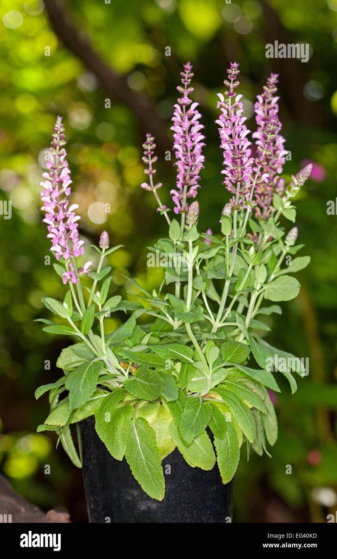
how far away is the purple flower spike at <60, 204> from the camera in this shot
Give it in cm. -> 72.7 centimetres
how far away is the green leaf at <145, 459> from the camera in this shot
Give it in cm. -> 72.1 centimetres
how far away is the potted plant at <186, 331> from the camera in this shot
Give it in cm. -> 77.2 centimetres
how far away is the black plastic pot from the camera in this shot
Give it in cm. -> 75.6 centimetres
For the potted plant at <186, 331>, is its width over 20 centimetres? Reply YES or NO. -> YES
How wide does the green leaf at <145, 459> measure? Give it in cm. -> 3.3 centimetres
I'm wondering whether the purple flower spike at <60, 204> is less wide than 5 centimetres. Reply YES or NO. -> YES
